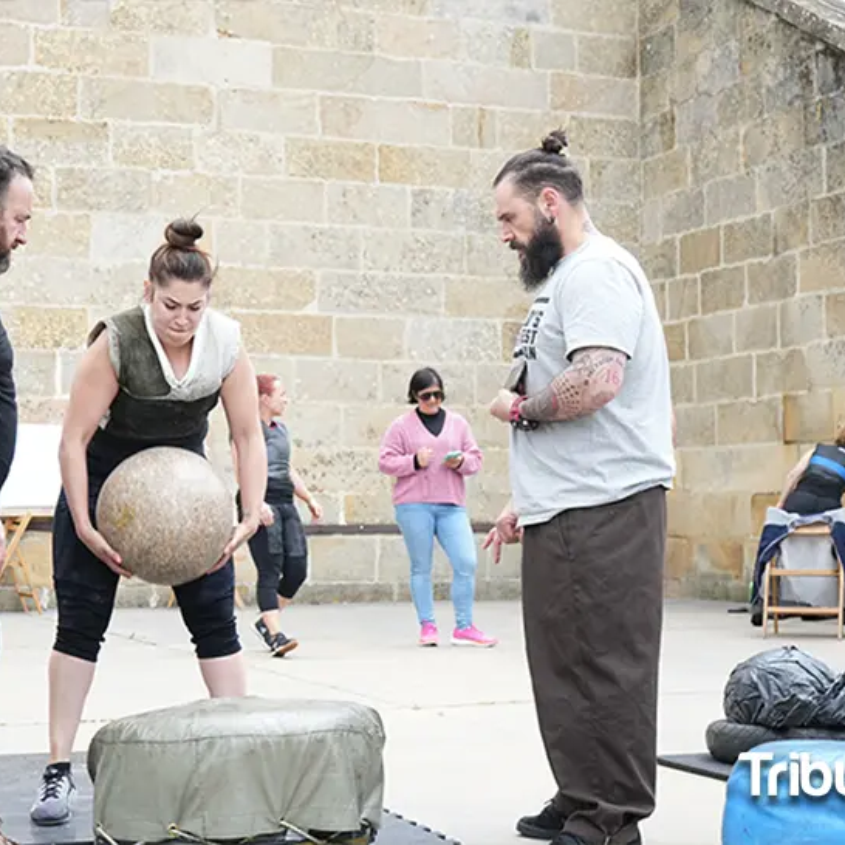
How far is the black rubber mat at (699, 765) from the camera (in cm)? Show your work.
Opposite edges: (658, 755), (730, 773)
True span ≈ 23.6 cm
Span in pixels = √((730 − 658)² + (773 − 755)²) = 74 px
Focal length ≈ 1700 px
Depth = focal length × true span / span in pixels = 1700 × 23.6 / 74 = 542.2 cm
